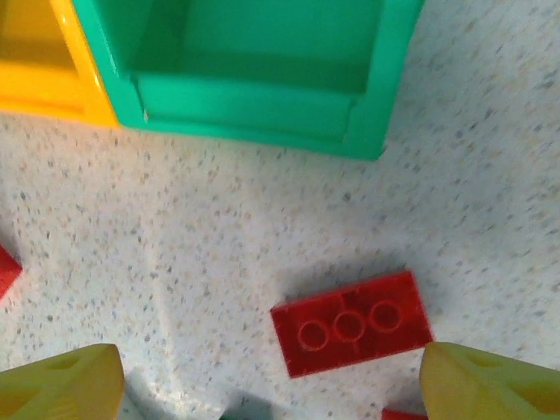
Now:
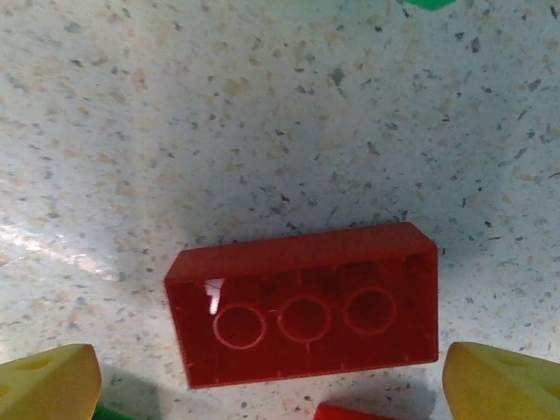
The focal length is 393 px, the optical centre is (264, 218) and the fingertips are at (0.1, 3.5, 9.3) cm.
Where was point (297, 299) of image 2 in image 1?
[343, 314]
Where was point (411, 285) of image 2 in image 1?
[407, 298]
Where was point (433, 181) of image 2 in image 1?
[416, 243]
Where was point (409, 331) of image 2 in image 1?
[412, 327]
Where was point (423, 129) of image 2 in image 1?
[401, 215]
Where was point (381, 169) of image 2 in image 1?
[383, 241]
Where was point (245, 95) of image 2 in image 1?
[301, 214]
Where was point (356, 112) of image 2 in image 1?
[361, 213]
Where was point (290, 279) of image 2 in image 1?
[337, 304]
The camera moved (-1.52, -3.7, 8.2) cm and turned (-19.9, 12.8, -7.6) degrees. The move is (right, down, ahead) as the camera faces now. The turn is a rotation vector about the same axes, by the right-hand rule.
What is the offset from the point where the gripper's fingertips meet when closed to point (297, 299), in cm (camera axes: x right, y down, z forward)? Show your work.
In image 1: (343, 314)
Lens distortion: small
Without the rotation = (343, 314) rotated by (19.9, -12.8, 7.6) degrees = (249, 178)
Parallax in y = 178 − 299 = -121 px
Pixels from centre = 178 − 218 = -40 px
Depth = (focal length × move down − pixels from centre × move ahead) / parallax = (393 × (-3.7) − (-40) × 8.2) / (-121) = (-1454.1 − (-328)) / (-121) = -1126.1 / (-121) = 9.3 cm
Right of the camera = (x − centre x) × depth / focal length = (297 − 264) × 9.3 / 393 = 0.8 cm
Down from the camera = (y − centre y) × depth / focal length = (299 − 218) × 9.3 / 393 = 1.9 cm
From the fingertips = (right, down, depth) − fingertips = (0.8, 1.9, 9.3) − (0.1, 3.5, 9.3) = (0.7, -1.6, 0.0) cm
Would closing now pinch that exact spot? maybe
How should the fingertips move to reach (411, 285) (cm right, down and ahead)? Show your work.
In image 1: (407, 298)
Lens distortion: small
Without the rotation = (407, 298) rotated by (19.9, -12.8, 7.6) degrees = (310, 171)
Parallax in y = 171 − 285 = -114 px
Pixels from centre = 171 − 218 = -47 px
Depth = (focal length × move down − pixels from centre × move ahead) / parallax = (393 × (-3.7) − (-47) × 8.2) / (-114) = (-1454.1 − (-385.4)) / (-114) = -1068.7 / (-114) = 9.4 cm
Right of the camera = (x − centre x) × depth / focal length = (411 − 264) × 9.4 / 393 = 3.5 cm
Down from the camera = (y − centre y) × depth / focal length = (285 − 218) × 9.4 / 393 = 1.6 cm
From the fingertips = (right, down, depth) − fingertips = (3.5, 1.6, 9.4) − (0.1, 3.5, 9.3) = (3.4, -1.9, 0.1) cm
Would closing now pinch that exact spot? maybe
